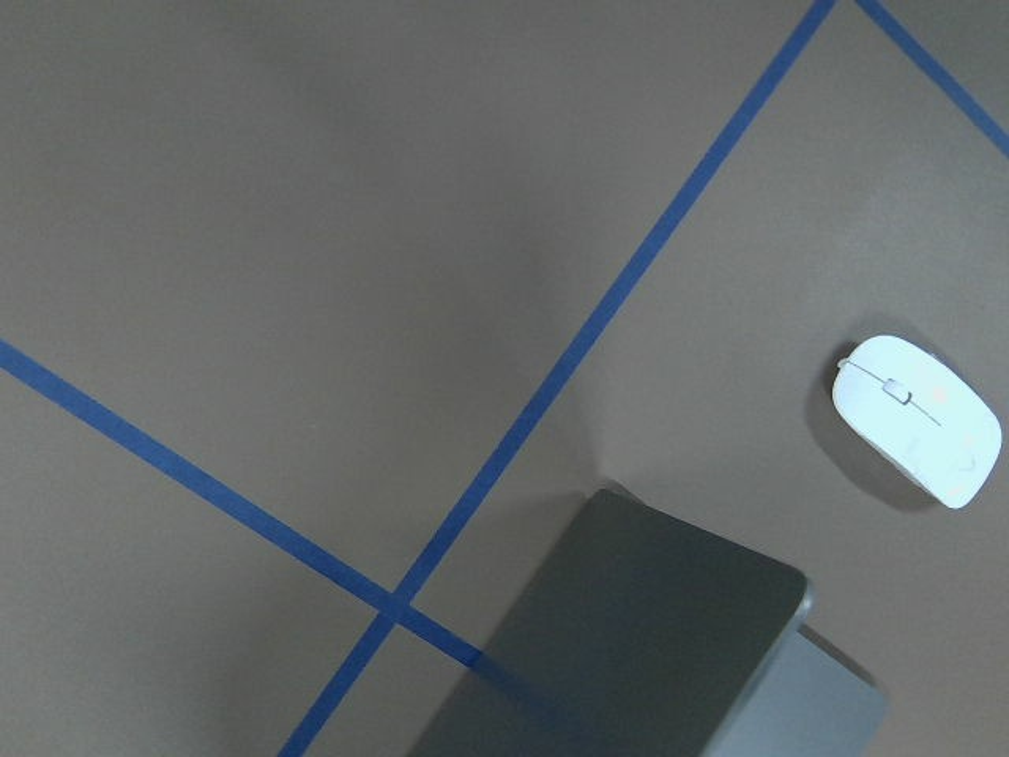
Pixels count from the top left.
gripper aperture needed for the mouse at (902, 401)?

Something like 6.0 cm.

Work out how far the mouse at (902, 401) is from the camera's viewpoint.

38.6 cm.

